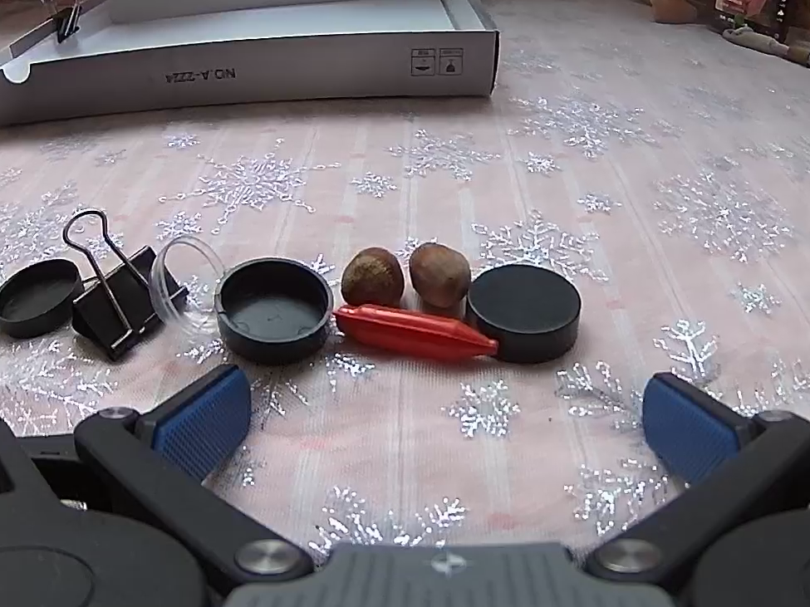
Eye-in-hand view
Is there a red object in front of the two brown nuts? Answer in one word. Yes
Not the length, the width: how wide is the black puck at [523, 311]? 3.2cm
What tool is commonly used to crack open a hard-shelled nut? A nutcracker
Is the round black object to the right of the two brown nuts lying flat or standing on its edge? It is lying flat on the cloth.
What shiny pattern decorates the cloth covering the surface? Silvery snowflakes
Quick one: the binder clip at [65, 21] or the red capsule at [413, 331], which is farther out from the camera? the binder clip
